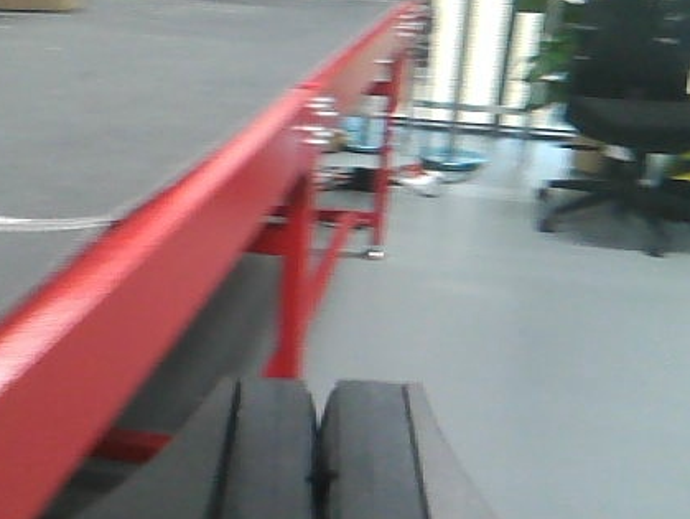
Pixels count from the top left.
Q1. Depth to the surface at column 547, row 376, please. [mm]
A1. 2021 millimetres

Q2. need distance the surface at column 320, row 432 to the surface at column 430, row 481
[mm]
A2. 18 millimetres

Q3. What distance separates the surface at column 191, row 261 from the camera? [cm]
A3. 62.7 centimetres

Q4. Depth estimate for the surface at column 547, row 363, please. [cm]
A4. 208.0 centimetres

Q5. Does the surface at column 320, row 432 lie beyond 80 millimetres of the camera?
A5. yes

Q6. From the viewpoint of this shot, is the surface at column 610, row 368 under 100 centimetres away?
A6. no

